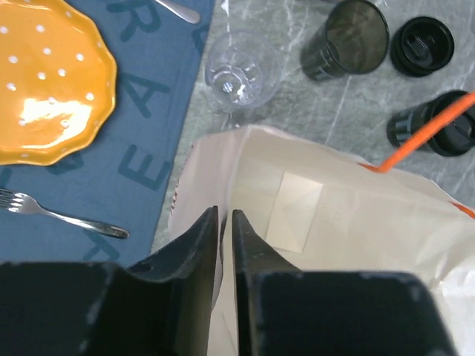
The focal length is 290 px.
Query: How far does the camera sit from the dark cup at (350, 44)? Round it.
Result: approximately 16 inches
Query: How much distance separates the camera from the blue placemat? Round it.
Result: approximately 14 inches
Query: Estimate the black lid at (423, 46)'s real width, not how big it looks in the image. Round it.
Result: approximately 4 inches
